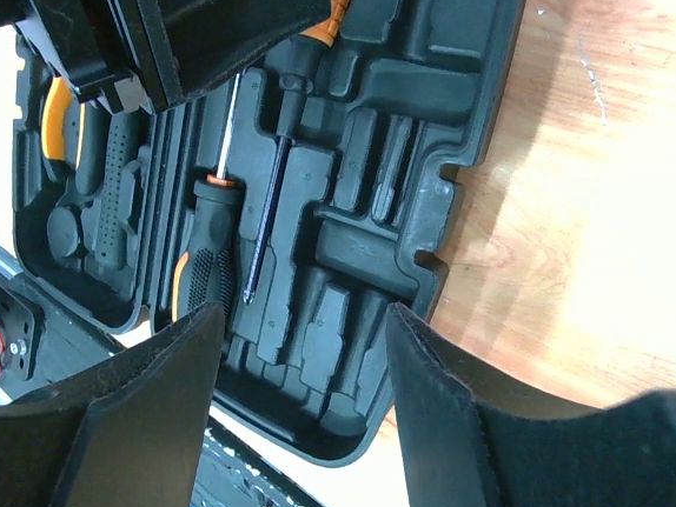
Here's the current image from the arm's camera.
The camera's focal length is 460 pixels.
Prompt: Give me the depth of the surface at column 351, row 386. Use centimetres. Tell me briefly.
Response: 21.0 centimeters from the camera.

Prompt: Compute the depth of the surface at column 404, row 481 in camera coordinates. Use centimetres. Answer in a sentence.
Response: Its depth is about 22.5 centimeters.

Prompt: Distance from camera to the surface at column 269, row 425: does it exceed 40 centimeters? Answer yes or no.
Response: no

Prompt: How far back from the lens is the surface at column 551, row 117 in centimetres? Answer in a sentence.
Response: Its depth is about 17.7 centimeters.

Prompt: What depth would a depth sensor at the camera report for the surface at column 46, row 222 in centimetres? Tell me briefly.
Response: Somewhere near 32.1 centimeters.

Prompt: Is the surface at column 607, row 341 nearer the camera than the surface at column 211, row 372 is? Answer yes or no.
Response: no

